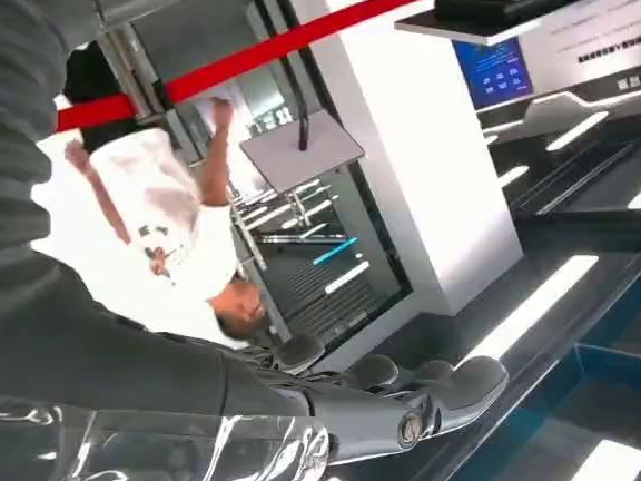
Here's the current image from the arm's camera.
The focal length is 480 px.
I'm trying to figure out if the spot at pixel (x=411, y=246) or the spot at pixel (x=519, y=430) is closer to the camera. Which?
the spot at pixel (x=519, y=430)

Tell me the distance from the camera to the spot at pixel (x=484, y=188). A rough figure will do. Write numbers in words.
three hundred forty-nine centimetres

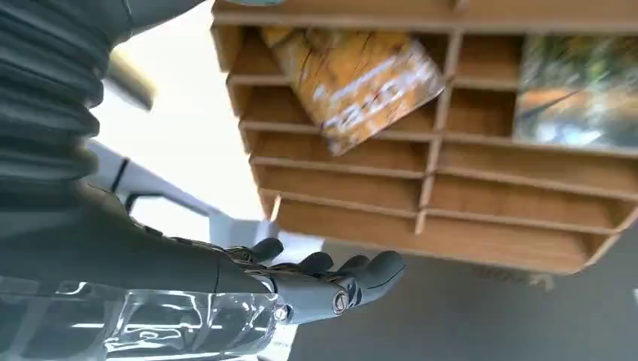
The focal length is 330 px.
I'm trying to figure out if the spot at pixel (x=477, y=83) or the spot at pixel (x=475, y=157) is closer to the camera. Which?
the spot at pixel (x=477, y=83)

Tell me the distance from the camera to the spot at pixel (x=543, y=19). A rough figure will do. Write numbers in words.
eleven centimetres

